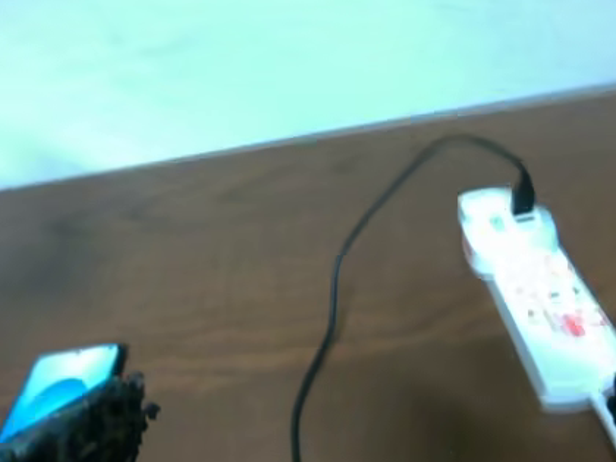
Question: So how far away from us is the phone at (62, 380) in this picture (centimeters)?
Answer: ~38.9 centimeters

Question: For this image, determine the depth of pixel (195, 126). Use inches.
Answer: ~24.1 inches

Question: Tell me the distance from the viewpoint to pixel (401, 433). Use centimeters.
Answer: ~30.7 centimeters

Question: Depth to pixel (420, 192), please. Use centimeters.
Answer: ~49.4 centimeters

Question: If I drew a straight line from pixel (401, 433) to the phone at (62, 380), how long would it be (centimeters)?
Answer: ~26.5 centimeters

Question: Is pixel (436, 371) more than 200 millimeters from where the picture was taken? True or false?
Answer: true

